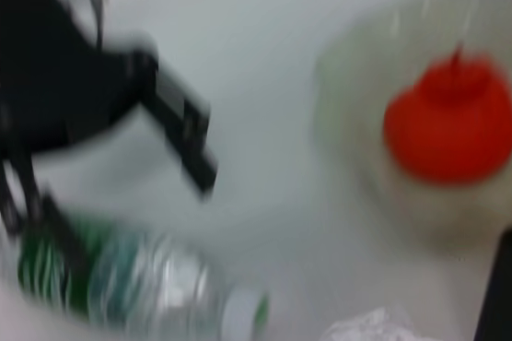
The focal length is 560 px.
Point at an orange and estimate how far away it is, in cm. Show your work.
Position in the image: (448, 120)
Edge pixels: (406, 171), (506, 80)
Size in pixels = sqrt((506 - 406)^2 + (171 - 80)^2) = 135 px
True size: about 8.7 cm
Depth = focal length * true size / size in pixels = 560 * 8.7 / 135 = 36.1 cm
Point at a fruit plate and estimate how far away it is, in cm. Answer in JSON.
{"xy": [346, 92], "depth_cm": 42.5}
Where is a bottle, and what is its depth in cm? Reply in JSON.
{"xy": [126, 286], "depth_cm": 32.4}
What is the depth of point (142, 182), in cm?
44.8
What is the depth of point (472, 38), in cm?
45.5
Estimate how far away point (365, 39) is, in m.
0.443
